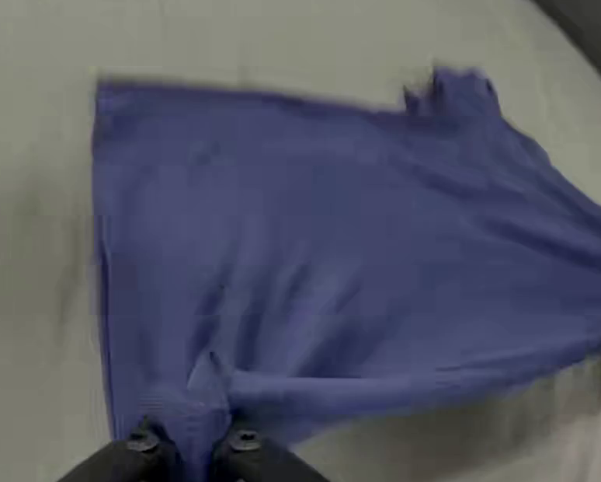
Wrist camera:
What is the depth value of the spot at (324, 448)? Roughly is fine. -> It's 11 inches away.
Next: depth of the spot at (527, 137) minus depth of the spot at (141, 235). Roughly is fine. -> It's 11 inches deeper.
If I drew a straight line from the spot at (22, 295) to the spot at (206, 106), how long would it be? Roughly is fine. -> It's about 9 inches.
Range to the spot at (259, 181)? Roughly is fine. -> 14 inches or so.
